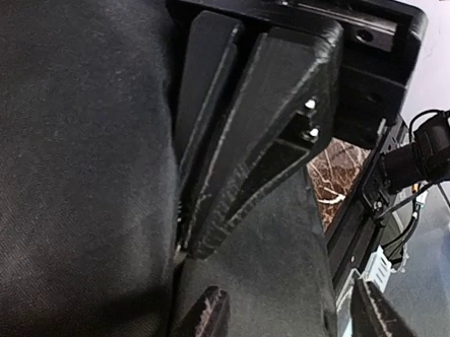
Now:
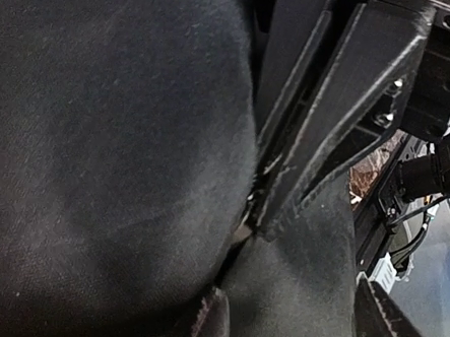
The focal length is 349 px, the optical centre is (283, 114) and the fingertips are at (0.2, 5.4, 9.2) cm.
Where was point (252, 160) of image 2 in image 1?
[177, 189]
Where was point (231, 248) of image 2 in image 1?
[175, 268]
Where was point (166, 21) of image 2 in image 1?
[93, 71]
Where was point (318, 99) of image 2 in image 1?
[226, 131]
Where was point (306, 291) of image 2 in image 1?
[259, 299]
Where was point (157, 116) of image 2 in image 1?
[93, 159]
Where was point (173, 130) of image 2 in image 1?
[107, 170]
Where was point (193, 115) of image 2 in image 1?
[122, 154]
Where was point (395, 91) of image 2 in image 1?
[310, 111]
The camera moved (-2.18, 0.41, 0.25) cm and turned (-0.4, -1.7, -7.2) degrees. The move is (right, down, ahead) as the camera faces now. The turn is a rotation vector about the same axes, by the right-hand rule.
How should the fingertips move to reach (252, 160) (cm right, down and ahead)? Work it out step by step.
Match in image 1: (177, 189)
Lens distortion: small
Without the rotation = (177, 189) rotated by (0.4, 1.7, 7.2) degrees = (180, 173)
Disparity in x = 180 - 252 = -72 px
Pixels from centre = 180 - 283 = -103 px
Depth = (focal length * move right - pixels from centre * move ahead) / disparity = (349 * (-2.18) - (-103) * 0.25) / (-72) = (-760.82 - (-25.75)) / (-72) = -735.07 / (-72) = 10.2 cm
Right of the camera = (x - centre x) * depth / focal length = (252 - 283) * 10.2 / 349 = -0.9 cm
Down from the camera = (y - centre y) * depth / focal length = (160 - 114) * 10.2 / 349 = 1.3 cm
From the fingertips = (right, down, depth) - fingertips = (-0.9, 1.3, 10.2) - (0.2, 5.4, 9.2) = (-1.1, -4.1, 1.0) cm
Between the fingers? no
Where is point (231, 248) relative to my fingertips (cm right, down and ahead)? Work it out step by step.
Match in image 1: (175, 268)
Lens distortion: too large to triangulate
Depth by eye: about 9.9 cm
Right of the camera: about -1.6 cm
Down from the camera: about 4.0 cm
From the fingertips = (right, down, depth) - fingertips = (-1.6, 4.0, 9.9) - (0.2, 5.4, 9.2) = (-1.8, -1.4, 0.7) cm
Between the fingers? maybe
